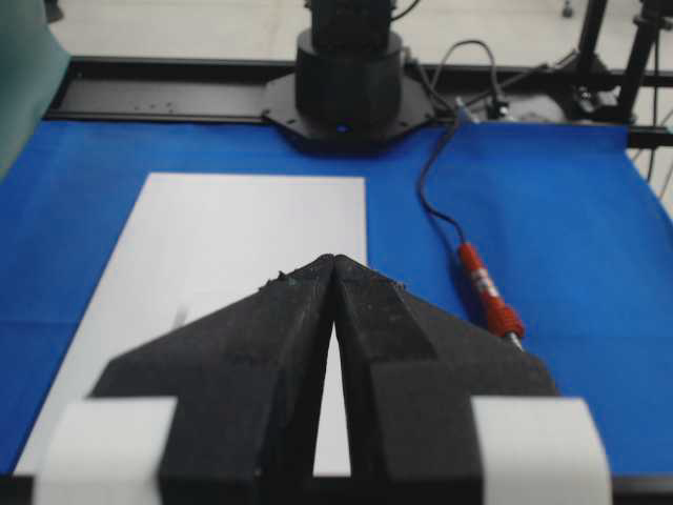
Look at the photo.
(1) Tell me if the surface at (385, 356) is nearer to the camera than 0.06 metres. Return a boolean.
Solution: false
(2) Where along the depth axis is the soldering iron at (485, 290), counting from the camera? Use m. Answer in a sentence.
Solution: Its depth is about 0.493 metres.
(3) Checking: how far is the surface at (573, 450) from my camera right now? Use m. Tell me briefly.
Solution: Maybe 0.064 metres.
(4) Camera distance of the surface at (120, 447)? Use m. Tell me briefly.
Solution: About 0.065 metres.
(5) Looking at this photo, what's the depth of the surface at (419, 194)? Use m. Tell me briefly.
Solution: Estimated at 0.628 metres.
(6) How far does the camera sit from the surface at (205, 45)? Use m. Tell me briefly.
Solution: Roughly 2.096 metres from the viewpoint.
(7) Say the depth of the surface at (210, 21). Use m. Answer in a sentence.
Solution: The depth is 2.288 metres.
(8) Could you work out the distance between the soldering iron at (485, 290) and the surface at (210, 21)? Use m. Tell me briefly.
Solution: About 2.032 metres.
